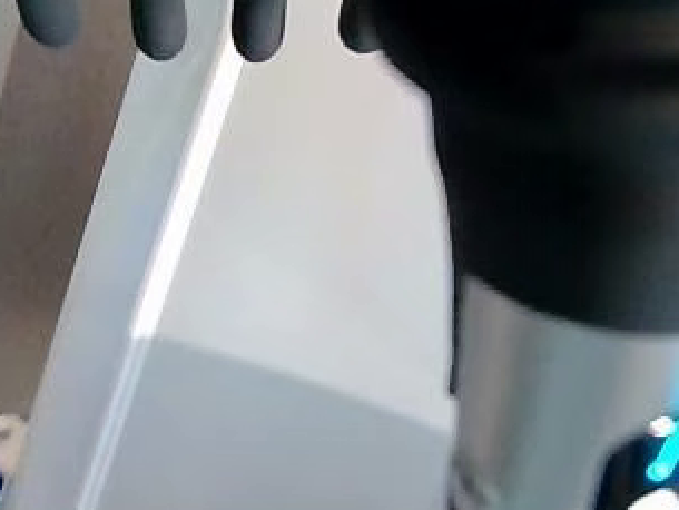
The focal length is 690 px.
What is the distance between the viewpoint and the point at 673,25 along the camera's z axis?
0.175ft

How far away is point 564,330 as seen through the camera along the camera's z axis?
6.7 cm

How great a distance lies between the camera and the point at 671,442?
2.91 inches

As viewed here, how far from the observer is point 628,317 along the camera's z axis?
0.07 metres

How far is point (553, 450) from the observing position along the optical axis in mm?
75

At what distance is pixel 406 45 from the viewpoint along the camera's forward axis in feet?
0.21

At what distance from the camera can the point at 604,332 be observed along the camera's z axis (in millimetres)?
66

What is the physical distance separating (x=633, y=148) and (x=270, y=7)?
14.2 centimetres

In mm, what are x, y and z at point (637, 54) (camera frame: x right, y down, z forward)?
(21, -14, 54)

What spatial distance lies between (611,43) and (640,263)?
0.02 m

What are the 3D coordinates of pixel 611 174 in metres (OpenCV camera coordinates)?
(0.021, -0.006, 0.058)

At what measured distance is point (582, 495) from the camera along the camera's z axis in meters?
0.08

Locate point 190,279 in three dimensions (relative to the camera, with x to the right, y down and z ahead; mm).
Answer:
(-57, 9, 257)

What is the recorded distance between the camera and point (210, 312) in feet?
0.84
